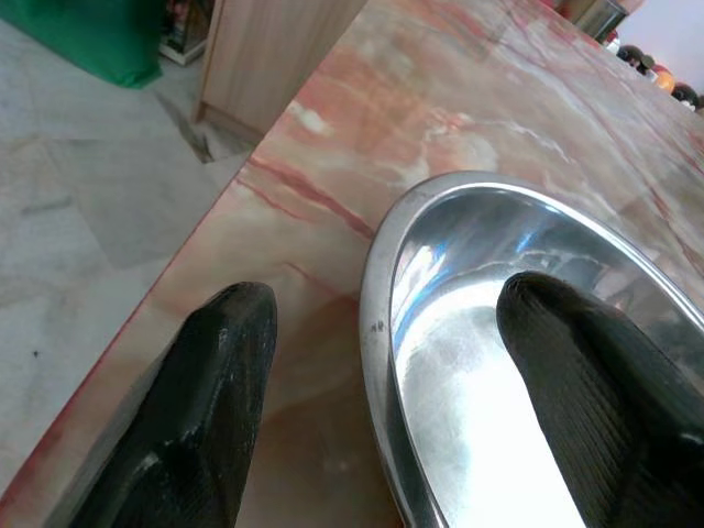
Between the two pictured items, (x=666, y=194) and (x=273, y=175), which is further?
(x=666, y=194)

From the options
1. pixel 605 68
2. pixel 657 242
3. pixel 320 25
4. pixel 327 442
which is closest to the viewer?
pixel 327 442

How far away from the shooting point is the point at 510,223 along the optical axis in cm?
17.8

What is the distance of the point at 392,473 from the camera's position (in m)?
0.084

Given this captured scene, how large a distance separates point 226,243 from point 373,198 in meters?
0.072

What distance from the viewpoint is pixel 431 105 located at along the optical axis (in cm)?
28.4

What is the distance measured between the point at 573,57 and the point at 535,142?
340 millimetres

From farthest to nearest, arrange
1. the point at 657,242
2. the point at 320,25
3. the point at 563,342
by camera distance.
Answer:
the point at 320,25 → the point at 657,242 → the point at 563,342

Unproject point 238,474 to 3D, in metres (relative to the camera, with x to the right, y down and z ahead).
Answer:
(-0.019, 0.035, 0.073)

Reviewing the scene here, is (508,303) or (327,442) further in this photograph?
(327,442)

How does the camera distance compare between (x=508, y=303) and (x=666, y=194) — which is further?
(x=666, y=194)

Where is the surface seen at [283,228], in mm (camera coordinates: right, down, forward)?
(-27, -13, 165)

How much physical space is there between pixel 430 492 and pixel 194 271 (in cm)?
9.8

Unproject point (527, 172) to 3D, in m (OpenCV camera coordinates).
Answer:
(0.113, -0.061, 0.293)

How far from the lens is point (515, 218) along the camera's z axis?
0.177 m

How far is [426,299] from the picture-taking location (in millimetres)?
167

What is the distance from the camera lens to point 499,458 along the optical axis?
0.469 feet

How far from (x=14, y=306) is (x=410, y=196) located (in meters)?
0.912

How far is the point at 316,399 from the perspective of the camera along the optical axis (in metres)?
0.130

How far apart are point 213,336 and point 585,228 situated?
6.24 inches

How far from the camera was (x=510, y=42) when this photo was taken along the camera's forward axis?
0.472 metres

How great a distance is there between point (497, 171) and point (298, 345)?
7.43 inches

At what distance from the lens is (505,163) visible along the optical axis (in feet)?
0.931
